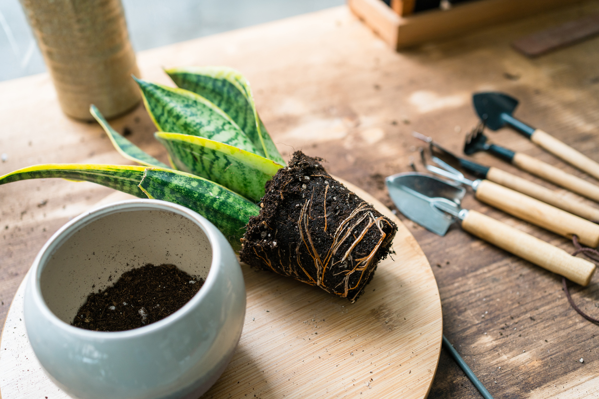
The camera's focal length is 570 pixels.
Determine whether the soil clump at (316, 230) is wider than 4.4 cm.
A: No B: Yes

B

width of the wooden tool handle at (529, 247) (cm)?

1.7 cm.

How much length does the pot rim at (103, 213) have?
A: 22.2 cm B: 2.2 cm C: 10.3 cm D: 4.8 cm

C

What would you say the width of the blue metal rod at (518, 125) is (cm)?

0.9 cm.

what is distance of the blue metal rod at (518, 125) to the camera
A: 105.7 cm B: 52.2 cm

B

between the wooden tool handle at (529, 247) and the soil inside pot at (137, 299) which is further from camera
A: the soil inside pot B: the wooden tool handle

B

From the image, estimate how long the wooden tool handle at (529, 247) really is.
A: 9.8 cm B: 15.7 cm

A

